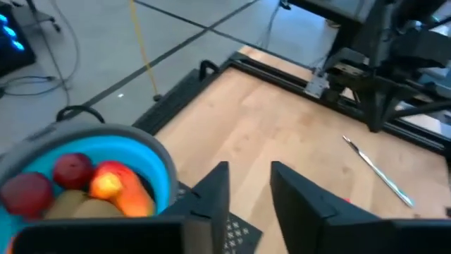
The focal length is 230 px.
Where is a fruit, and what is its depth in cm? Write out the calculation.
Pixel: (77, 185)
Opposite edges: (73, 153), (73, 189)
Size in pixels = 189 - 153 = 36 px
True size ≈ 4.4 cm
Distance from the camera = focal length * true size / size in pixels = 230 * 4.4 / 36 = 28.1 cm
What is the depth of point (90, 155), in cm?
32.0
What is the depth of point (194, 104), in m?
0.683
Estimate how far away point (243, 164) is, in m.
0.560
